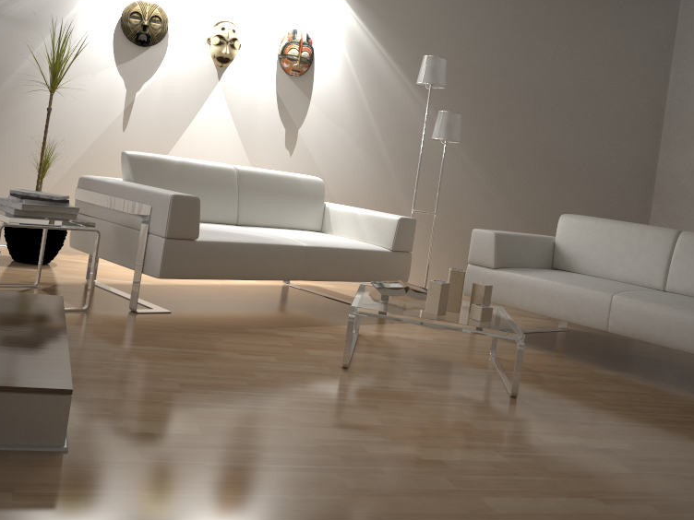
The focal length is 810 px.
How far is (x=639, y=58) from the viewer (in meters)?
6.68

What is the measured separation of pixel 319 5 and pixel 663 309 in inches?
124

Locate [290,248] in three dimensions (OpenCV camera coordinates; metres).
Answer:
(-0.29, -0.06, 4.19)

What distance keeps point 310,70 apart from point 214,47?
0.73 meters

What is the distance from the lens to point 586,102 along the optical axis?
656 cm

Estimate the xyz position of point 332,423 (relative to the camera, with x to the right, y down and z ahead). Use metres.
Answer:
(-0.05, 0.50, 2.60)

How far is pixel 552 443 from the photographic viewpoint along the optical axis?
276 centimetres

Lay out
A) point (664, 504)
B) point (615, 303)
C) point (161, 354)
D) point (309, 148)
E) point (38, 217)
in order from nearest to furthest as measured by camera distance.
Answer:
point (664, 504) < point (161, 354) < point (38, 217) < point (615, 303) < point (309, 148)

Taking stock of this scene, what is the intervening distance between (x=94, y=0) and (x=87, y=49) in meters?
0.33

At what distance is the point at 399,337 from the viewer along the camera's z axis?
13.7 feet

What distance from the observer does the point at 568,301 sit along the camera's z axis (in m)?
4.27

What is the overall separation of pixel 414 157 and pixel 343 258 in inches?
73.3

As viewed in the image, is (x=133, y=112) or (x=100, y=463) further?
(x=133, y=112)

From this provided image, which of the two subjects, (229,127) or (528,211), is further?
(528,211)

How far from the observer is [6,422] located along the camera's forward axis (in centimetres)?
198

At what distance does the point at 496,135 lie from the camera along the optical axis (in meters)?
6.31

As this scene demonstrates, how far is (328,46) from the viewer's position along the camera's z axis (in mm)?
5723

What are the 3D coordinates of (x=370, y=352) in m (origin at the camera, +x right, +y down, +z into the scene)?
(0.10, 0.41, 3.72)

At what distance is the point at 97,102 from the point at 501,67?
3.08m

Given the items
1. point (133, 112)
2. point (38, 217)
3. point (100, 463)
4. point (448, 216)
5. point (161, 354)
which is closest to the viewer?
point (100, 463)

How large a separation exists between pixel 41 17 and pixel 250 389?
3392mm

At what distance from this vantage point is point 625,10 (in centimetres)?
657

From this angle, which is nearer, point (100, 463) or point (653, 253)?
point (100, 463)
